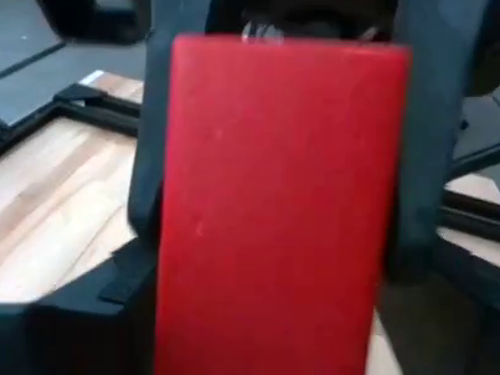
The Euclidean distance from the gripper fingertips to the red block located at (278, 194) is 44 mm.
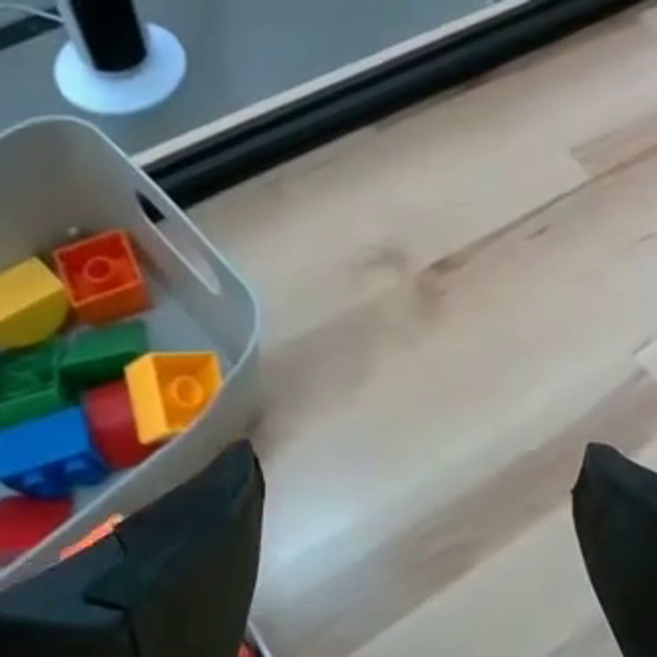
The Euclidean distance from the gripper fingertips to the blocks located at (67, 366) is 205 mm.
